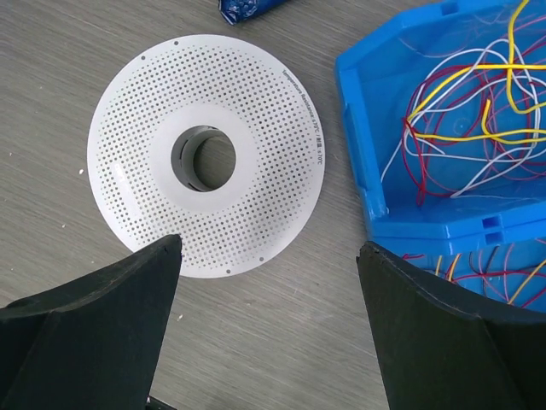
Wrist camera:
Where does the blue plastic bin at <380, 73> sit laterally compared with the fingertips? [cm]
9.9 centimeters to the right
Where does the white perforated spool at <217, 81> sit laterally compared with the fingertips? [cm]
4.4 centimeters to the left
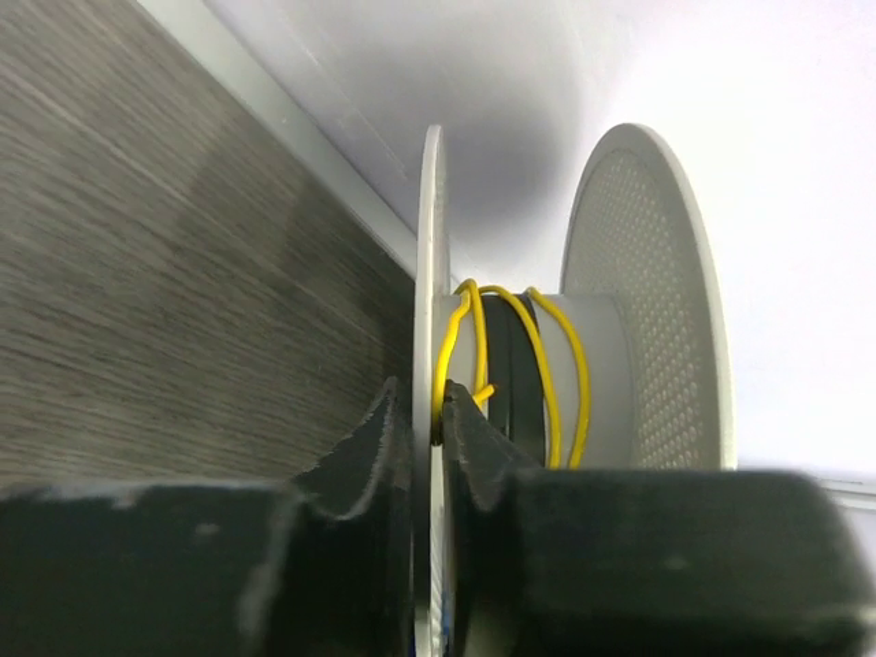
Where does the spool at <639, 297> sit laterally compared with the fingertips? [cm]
6.7 centimeters to the right
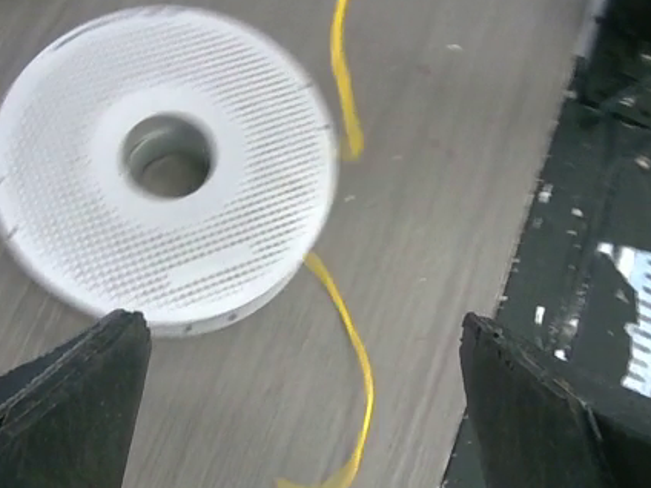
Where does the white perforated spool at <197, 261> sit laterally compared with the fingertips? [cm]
6.2 centimeters to the left
